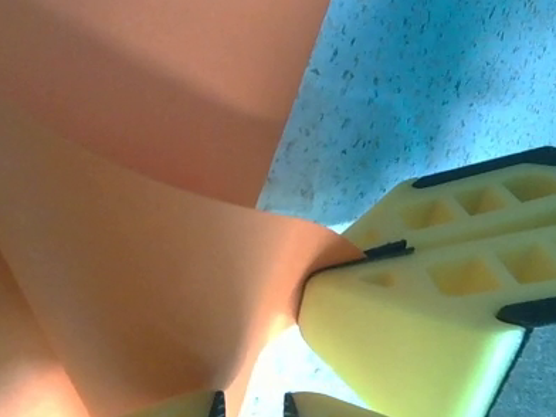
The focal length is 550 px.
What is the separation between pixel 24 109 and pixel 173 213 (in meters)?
0.029

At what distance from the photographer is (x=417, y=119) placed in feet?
0.582

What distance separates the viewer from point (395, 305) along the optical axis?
3.84 inches

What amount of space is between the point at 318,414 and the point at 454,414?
0.029m

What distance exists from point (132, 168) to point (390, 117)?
0.299ft

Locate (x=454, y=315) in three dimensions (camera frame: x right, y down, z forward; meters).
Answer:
(0.029, 0.018, 0.092)

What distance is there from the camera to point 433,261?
0.105 m

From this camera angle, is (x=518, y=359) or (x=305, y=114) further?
(x=305, y=114)

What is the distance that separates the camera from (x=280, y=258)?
10.8cm

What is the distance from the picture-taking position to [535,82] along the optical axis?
26.3 cm

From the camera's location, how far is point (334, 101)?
0.137 meters

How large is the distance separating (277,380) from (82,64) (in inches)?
4.52

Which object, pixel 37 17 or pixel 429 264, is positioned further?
pixel 429 264

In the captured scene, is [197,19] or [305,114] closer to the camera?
[197,19]

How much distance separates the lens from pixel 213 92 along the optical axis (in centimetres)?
10.4

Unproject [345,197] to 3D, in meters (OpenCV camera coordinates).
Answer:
(0.019, -0.003, 0.158)

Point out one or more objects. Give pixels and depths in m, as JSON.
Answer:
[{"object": "paper", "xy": [77, 88], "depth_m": 0.081}]

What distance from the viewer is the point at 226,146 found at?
112mm
